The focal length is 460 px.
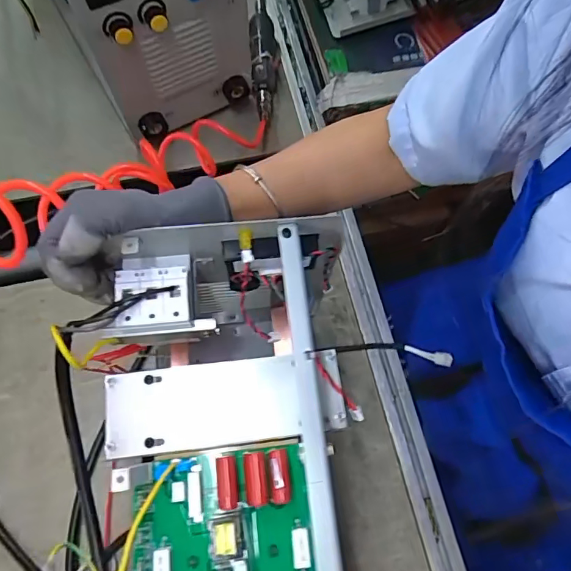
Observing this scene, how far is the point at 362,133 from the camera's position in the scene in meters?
0.391

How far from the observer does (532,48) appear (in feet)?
0.777

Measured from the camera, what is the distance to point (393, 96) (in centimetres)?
72.4

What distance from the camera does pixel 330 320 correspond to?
630mm

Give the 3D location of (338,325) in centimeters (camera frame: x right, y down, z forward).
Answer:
(7.2, 5.3, 62.8)

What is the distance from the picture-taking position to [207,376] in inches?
14.36

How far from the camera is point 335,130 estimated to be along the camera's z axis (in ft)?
1.293

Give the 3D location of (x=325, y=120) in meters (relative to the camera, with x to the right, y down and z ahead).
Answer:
(0.064, -0.266, 0.732)

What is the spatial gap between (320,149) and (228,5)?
290 mm

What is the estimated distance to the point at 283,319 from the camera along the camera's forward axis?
52.3 centimetres

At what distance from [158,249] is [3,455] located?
38.8 cm

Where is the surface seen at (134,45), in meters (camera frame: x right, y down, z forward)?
(-0.176, -0.280, 0.528)

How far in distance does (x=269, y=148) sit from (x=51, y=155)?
0.336 m

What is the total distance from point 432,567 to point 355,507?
0.113 meters

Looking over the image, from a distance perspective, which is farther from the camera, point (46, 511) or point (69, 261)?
point (46, 511)

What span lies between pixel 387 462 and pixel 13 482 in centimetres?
45.1

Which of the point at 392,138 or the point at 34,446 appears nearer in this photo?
the point at 392,138

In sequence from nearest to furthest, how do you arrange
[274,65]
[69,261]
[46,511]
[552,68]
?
[552,68]
[69,261]
[46,511]
[274,65]

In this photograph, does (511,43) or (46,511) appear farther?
(46,511)

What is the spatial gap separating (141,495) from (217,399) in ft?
0.271

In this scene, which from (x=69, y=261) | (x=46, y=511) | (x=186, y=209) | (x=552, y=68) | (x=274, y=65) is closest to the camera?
(x=552, y=68)

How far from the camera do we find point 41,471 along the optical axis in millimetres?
562

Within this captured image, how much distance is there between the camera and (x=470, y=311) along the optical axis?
1.341 ft
